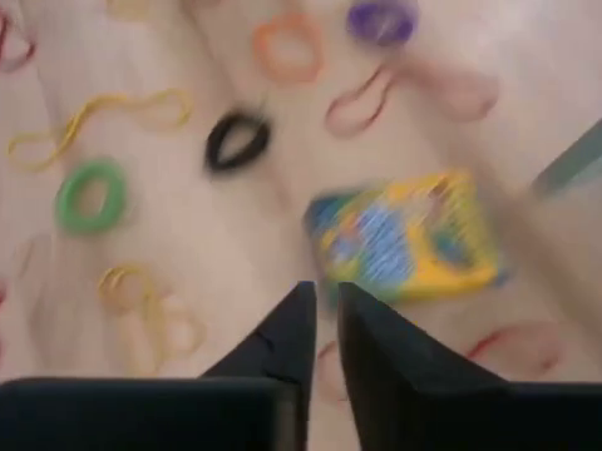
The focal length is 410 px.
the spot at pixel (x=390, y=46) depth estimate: 0.329 m
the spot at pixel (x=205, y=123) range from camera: 0.304 m
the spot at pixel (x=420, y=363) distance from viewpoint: 0.063 m
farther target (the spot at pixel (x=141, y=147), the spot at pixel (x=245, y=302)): The spot at pixel (x=141, y=147)
